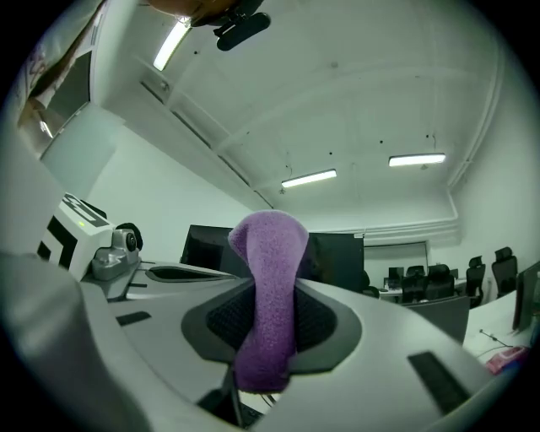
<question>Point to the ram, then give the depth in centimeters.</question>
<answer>not visible</answer>
